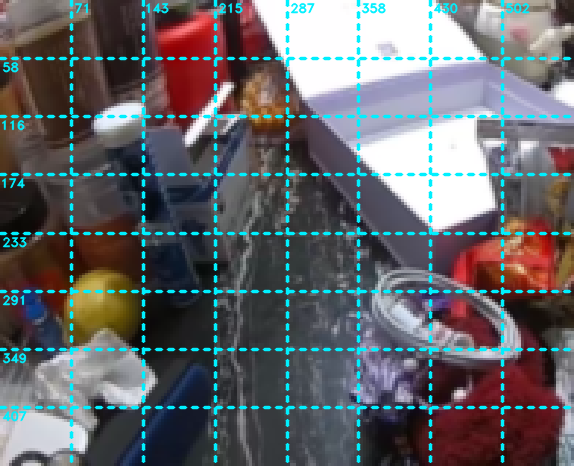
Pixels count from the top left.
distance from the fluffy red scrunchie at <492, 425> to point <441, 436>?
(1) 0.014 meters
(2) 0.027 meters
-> 2
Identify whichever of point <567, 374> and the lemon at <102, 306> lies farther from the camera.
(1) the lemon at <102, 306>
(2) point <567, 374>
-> 1
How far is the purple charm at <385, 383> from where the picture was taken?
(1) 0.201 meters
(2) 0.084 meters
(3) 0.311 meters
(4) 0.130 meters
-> 1
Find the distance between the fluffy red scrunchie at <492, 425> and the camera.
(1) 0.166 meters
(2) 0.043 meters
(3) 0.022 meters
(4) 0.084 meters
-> 1
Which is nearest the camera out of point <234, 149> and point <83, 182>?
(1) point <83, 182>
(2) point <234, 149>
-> 1
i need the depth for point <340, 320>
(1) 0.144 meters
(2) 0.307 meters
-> 2
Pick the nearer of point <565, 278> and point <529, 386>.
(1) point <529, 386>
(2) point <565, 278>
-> 1
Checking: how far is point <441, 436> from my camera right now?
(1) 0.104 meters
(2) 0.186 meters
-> 2
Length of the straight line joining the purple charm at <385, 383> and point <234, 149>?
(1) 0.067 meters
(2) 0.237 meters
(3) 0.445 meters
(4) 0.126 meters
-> 2
